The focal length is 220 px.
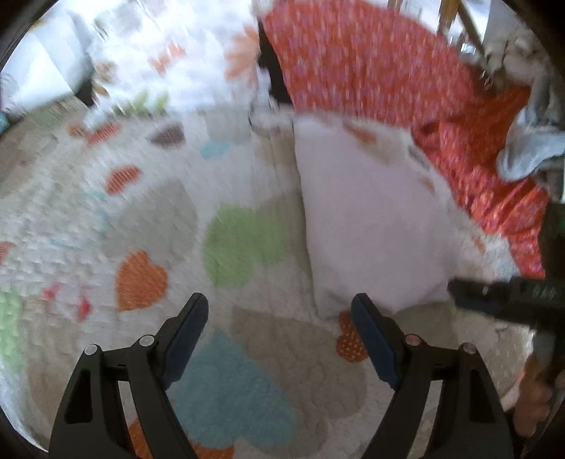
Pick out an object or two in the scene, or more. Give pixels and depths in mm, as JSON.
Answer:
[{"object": "pale cloth", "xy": [360, 219], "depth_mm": 193}, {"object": "quilt", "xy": [148, 211], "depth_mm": 211}]

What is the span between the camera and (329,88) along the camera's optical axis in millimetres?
466

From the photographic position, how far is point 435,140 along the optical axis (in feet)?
1.520

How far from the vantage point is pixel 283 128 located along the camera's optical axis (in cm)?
36.7

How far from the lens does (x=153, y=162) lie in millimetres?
265

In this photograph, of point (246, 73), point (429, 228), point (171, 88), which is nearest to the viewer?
point (429, 228)

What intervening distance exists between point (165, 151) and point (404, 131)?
66.3 cm

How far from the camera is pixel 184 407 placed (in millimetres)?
107

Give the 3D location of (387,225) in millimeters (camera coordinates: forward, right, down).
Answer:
(204, 111, -11)

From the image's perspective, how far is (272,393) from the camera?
0.126m

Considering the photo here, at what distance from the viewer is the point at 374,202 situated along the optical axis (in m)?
0.219

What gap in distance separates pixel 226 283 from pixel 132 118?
41.1cm

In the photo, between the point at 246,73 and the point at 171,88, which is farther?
the point at 246,73

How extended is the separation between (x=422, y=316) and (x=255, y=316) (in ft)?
0.582

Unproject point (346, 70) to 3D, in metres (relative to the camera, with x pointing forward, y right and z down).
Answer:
(0.422, 0.173, -0.428)

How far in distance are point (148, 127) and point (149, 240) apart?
0.269 meters

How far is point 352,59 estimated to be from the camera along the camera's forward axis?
0.393 m

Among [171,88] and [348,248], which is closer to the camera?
[348,248]
